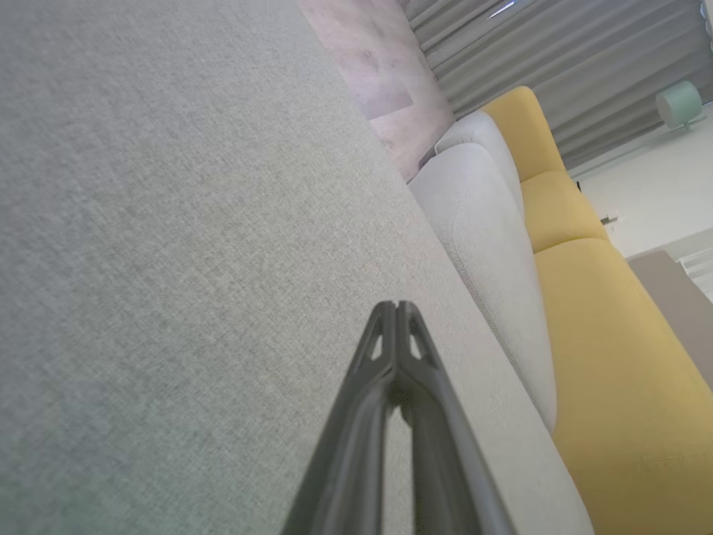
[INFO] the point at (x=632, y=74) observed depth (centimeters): 279.3
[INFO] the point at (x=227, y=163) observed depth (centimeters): 18.4
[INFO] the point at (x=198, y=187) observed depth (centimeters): 16.6
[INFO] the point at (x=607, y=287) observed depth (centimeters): 113.3
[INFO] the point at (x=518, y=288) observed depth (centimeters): 77.3
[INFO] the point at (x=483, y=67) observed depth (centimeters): 317.2
